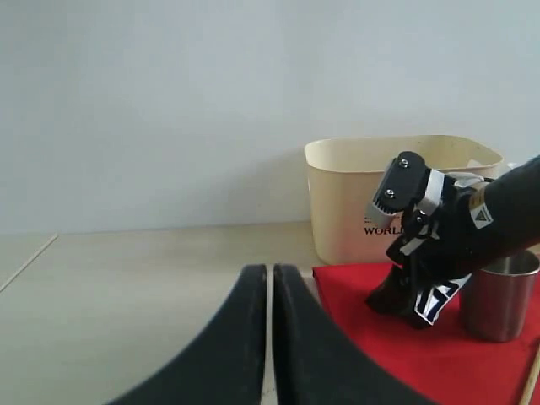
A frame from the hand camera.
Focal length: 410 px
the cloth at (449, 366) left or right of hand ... right
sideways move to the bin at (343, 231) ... right by 4 in
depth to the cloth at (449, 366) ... 15 in
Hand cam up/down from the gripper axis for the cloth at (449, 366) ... down
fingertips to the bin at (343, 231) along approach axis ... 15 in
